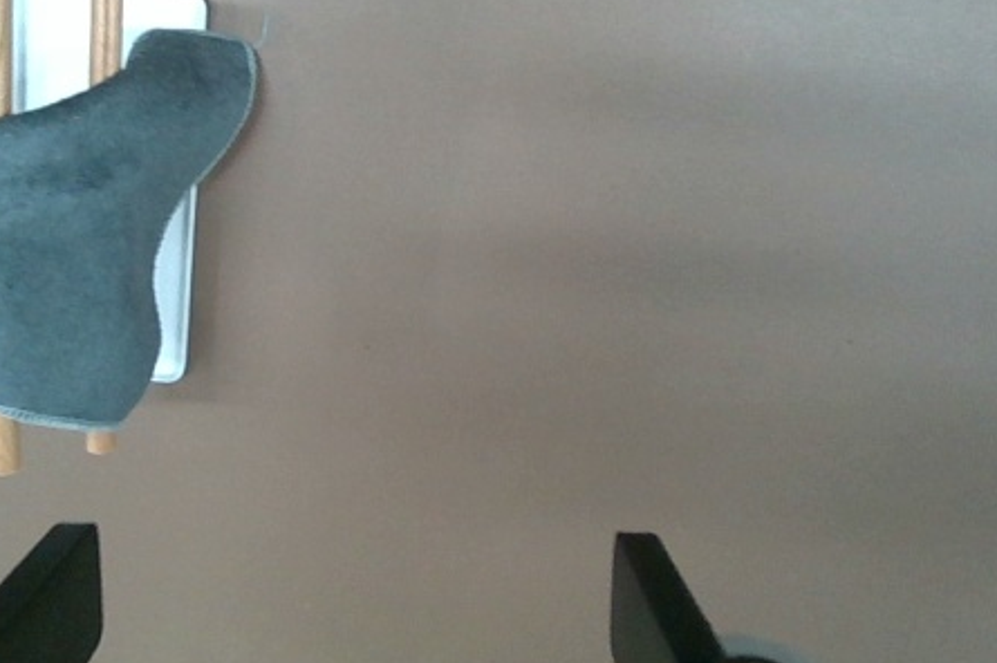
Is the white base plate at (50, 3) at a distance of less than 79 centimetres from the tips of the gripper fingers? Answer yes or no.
yes
